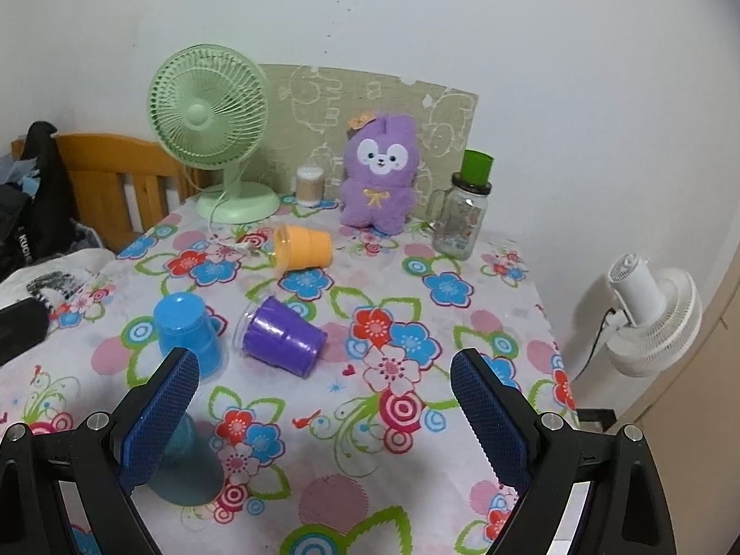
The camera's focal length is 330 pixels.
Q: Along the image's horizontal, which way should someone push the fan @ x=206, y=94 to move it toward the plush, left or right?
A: right
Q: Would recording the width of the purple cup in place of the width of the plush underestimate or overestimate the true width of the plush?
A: underestimate
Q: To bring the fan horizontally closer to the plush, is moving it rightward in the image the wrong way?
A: no
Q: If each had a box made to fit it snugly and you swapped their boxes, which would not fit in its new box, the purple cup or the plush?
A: the plush
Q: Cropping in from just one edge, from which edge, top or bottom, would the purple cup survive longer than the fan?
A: top
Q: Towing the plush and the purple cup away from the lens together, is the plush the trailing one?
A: no
